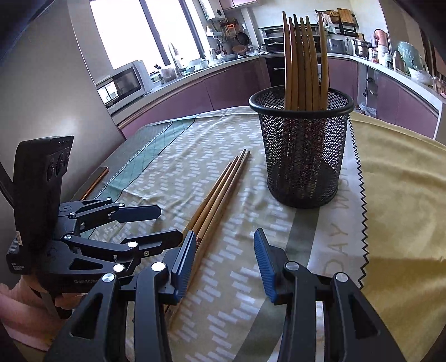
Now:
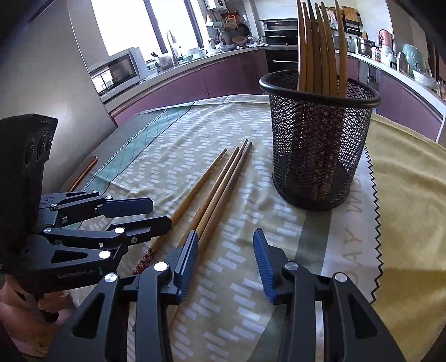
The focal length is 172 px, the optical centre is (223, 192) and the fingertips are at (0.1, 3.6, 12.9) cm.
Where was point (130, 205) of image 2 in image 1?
[140, 212]
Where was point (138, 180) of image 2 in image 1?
[148, 188]
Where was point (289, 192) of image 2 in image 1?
[281, 193]
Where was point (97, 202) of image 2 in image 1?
[111, 209]
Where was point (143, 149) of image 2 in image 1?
[152, 160]
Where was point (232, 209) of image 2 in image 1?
[232, 210]
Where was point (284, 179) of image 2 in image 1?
[276, 182]
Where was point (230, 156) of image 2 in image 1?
[230, 165]
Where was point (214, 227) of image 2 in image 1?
[216, 226]
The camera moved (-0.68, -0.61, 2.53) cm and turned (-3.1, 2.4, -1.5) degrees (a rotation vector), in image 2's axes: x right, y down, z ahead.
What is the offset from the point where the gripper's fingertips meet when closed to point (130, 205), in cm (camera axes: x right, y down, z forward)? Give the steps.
Same point in image 1: (140, 212)
Lens distortion: too large to triangulate
Depth: about 15.5 cm
Right of the camera: about -9.5 cm
Down from the camera: about 1.3 cm
From the fingertips = (right, down, depth) - fingertips = (-9.5, 1.3, 15.5) - (0.1, 3.6, 12.9) = (-9.6, -2.3, 2.6) cm
If I closed now, would that point be between the fingertips? no
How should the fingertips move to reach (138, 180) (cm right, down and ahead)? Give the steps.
Same point in image 1: (148, 188)
Lens distortion: small
Without the rotation = (148, 188) rotated by (3.1, -2.4, 1.5) degrees = (139, 176)
Disparity in y = 176 - 180 = -4 px, too small to triangulate
Depth: about 22.0 cm
Right of the camera: about -12.1 cm
Down from the camera: about -1.7 cm
From the fingertips = (right, down, depth) - fingertips = (-12.1, -1.7, 22.0) - (0.1, 3.6, 12.9) = (-12.2, -5.3, 9.1) cm
If I closed now, would that point be between the fingertips? no
